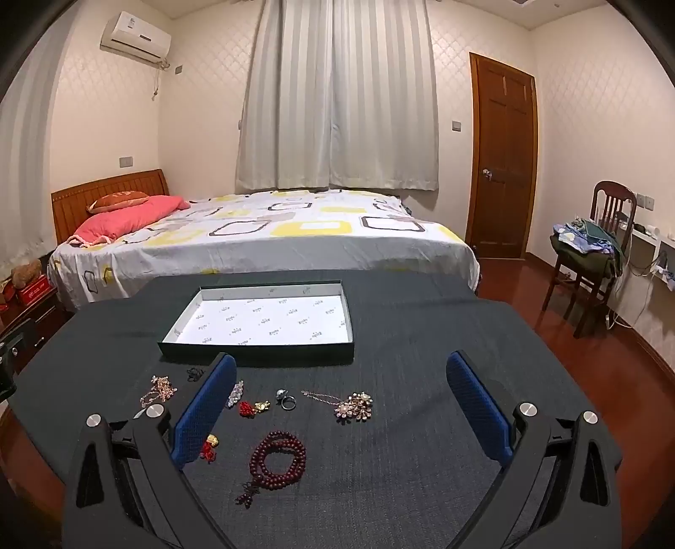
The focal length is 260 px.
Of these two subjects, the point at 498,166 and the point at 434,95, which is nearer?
the point at 434,95

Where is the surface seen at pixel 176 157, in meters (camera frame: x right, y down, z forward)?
(-1.534, -1.176, 1.845)

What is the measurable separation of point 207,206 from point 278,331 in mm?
1521

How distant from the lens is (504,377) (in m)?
0.32

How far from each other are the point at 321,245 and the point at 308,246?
38 millimetres

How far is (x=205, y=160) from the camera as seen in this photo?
1.89 metres

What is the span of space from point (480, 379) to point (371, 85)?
2.21 meters

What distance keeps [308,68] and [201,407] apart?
2292 millimetres

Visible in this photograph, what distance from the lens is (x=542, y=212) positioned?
197.4 cm

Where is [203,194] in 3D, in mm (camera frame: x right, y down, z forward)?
(-1258, -813, 2016)

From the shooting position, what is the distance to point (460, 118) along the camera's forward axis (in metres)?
1.74

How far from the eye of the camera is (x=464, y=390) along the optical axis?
89 millimetres

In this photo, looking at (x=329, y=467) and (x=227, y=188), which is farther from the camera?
(x=227, y=188)

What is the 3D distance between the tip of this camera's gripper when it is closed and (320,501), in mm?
185

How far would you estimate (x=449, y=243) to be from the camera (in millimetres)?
731

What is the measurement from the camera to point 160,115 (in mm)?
1630

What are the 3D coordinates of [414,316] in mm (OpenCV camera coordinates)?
(141, 64, 487)

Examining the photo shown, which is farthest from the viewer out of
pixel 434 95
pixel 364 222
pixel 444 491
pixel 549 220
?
pixel 549 220

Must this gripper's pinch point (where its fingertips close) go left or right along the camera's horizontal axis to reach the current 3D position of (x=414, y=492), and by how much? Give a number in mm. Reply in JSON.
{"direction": "right", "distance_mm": 73}

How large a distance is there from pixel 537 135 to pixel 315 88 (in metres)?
2.20

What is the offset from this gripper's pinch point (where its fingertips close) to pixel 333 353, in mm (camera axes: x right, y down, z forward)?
(-13, 66, 242)

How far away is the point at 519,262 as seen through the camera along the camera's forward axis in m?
2.26

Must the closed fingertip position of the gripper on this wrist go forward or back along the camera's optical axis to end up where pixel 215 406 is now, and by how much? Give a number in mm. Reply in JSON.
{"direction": "back", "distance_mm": 46}

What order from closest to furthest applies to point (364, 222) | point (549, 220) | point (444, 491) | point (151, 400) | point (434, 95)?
point (444, 491) < point (151, 400) < point (364, 222) < point (434, 95) < point (549, 220)

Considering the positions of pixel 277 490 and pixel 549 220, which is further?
pixel 549 220

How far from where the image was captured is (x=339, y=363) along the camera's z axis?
14.78 inches

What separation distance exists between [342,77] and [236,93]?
3.023 ft
